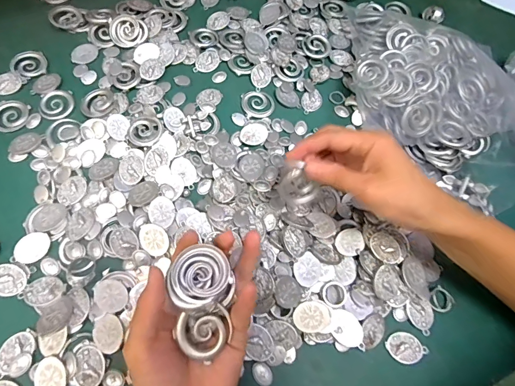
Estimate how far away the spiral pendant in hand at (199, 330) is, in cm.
25.8
